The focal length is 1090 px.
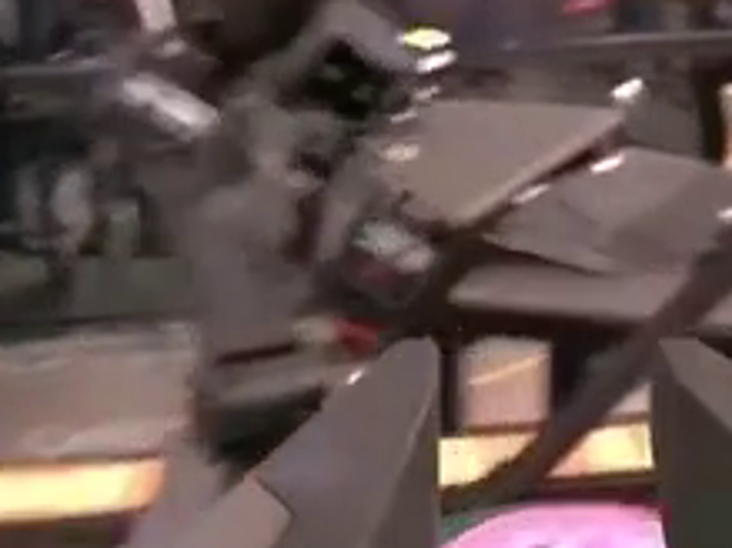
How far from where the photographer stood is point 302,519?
0.07 metres

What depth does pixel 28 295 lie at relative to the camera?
10.793ft

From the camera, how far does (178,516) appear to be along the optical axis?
0.75 metres

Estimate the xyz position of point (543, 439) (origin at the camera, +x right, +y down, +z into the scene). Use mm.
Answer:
(115, 106, 700)

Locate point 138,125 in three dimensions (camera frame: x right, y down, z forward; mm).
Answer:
(-99, -66, 483)

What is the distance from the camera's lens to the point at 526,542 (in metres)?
0.64

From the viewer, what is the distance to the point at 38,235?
3.25m

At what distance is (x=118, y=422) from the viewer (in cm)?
273.9

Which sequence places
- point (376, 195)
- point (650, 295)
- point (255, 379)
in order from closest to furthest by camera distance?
point (376, 195) → point (255, 379) → point (650, 295)

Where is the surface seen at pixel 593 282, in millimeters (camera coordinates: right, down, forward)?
(212, 7, 999)

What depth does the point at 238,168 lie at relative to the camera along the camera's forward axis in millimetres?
469

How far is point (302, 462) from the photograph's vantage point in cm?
7.9

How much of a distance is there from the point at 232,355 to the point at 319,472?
602 mm

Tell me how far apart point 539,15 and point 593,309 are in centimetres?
39.3

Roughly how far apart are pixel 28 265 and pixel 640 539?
2.88 meters

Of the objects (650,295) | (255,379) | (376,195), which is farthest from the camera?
(650,295)

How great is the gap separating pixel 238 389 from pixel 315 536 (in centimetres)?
61.0

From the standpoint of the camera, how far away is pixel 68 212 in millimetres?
3244

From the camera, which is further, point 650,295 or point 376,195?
point 650,295

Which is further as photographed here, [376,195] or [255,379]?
[255,379]

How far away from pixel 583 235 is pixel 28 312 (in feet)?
8.40

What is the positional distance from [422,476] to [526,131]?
1.28m
